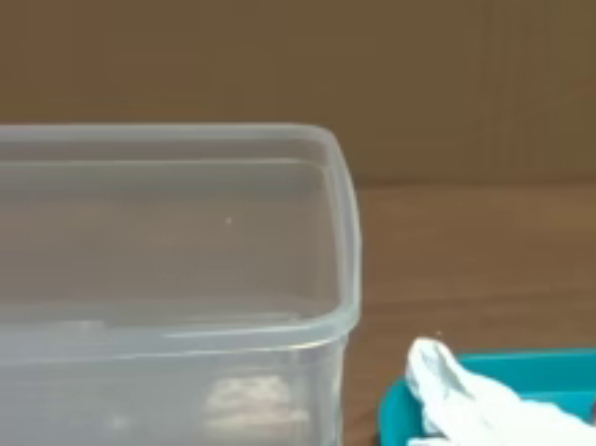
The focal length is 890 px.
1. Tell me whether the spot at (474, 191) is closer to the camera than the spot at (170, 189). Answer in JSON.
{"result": false}
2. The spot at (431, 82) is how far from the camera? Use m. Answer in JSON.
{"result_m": 0.601}
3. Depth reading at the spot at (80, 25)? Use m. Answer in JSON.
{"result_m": 0.581}
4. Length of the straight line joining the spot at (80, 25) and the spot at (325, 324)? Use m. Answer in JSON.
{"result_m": 0.374}
